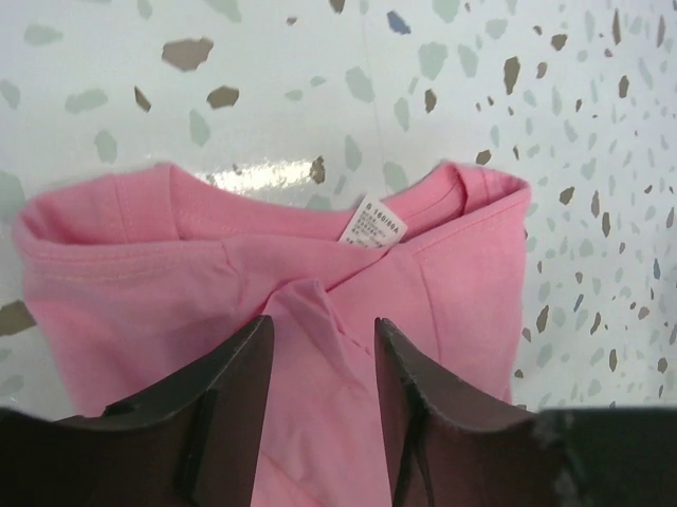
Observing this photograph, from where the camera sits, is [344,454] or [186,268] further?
[344,454]

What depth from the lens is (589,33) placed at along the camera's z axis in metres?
0.303

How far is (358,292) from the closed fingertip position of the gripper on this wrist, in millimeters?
52

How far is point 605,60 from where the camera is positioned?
31.6 cm

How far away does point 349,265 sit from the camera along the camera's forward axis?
196 millimetres

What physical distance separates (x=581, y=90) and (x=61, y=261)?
1.116 feet

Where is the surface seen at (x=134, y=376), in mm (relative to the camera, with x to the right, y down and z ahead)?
(-79, 45, 153)

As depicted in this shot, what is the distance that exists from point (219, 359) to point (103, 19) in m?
0.134

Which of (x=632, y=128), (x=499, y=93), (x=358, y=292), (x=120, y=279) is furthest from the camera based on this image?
(x=632, y=128)

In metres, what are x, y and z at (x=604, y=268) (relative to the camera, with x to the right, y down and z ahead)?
(0.213, 0.010, 0.335)

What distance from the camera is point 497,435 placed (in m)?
0.042

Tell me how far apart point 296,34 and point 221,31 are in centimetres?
3.4

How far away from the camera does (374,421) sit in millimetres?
213

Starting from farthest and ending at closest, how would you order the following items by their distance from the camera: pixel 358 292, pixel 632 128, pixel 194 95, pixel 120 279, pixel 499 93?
pixel 632 128 → pixel 499 93 → pixel 358 292 → pixel 194 95 → pixel 120 279

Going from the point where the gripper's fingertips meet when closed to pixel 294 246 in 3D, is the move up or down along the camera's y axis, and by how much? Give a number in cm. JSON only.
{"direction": "up", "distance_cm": 2.9}

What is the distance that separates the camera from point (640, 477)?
0.100 feet

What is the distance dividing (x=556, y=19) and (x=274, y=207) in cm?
24.7

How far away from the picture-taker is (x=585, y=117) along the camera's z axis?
12.09 inches

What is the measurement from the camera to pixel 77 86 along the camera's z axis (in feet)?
0.476

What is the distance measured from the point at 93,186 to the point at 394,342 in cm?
12.0

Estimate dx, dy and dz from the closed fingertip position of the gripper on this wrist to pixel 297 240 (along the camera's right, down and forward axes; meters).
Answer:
(-0.013, -0.032, 0.035)

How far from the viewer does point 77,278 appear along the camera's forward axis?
0.454 feet

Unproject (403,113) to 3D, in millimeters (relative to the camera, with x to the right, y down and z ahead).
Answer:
(31, -77, 220)

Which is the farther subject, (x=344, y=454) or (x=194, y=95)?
(x=344, y=454)

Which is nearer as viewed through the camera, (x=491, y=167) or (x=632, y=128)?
(x=491, y=167)

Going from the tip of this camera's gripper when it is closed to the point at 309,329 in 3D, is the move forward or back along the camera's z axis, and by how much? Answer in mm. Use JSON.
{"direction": "forward", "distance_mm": 36}

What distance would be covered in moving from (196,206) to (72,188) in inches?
1.68
